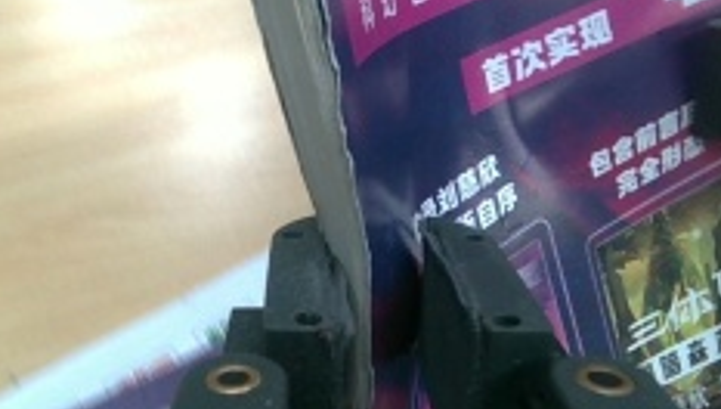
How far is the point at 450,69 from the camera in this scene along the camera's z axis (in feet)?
0.327

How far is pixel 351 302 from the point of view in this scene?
0.300 feet

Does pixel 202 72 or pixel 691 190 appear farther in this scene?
pixel 202 72

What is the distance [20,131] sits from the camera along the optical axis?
0.300 meters

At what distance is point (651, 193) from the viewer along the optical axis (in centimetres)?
13.1

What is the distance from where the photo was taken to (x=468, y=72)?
102 mm

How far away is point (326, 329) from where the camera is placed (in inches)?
3.00

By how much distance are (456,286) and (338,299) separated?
0.052 ft

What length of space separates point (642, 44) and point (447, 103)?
0.195ft

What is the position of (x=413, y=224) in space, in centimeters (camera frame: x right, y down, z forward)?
(0.7, 0.3, 9.8)

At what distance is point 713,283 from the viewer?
14.4 centimetres

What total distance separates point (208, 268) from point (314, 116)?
18.6 centimetres

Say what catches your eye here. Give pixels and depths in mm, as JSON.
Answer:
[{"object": "magazine", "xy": [645, 175], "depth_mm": 130}]

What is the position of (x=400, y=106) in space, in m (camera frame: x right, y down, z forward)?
(0.005, -0.013, 0.095)

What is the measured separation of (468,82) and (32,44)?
0.328m

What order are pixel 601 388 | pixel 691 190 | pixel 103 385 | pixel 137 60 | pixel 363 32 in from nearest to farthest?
1. pixel 601 388
2. pixel 363 32
3. pixel 691 190
4. pixel 103 385
5. pixel 137 60

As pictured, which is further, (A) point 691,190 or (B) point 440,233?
(A) point 691,190

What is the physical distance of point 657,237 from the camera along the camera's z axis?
0.441ft
